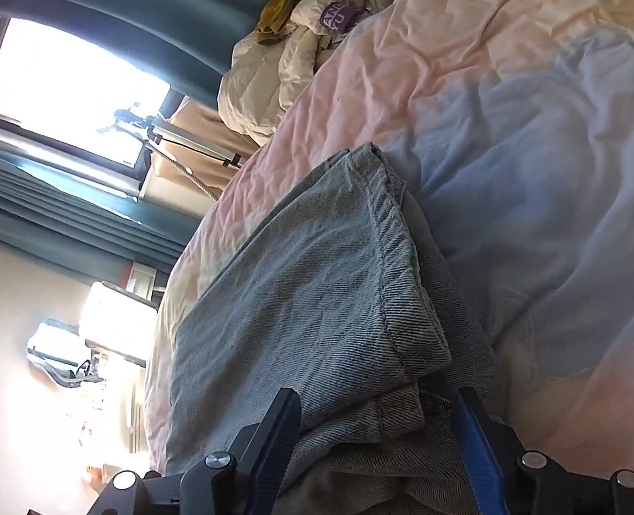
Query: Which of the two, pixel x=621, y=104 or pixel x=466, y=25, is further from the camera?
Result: Pixel x=466, y=25
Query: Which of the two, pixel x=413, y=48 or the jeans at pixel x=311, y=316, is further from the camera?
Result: Pixel x=413, y=48
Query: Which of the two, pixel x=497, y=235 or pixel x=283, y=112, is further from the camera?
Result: Pixel x=283, y=112
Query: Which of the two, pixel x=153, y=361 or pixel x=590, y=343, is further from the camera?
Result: Pixel x=153, y=361
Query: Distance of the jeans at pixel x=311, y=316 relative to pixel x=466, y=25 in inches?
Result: About 12.7 inches
